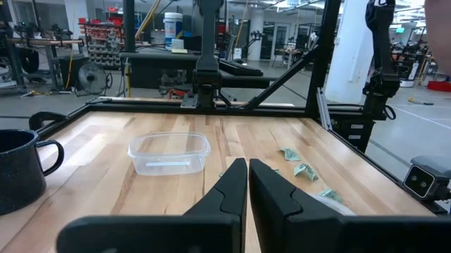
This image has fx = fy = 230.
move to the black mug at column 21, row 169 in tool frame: Left: 29.2 centimetres / down: 10.2 centimetres / forward: 17.3 centimetres.
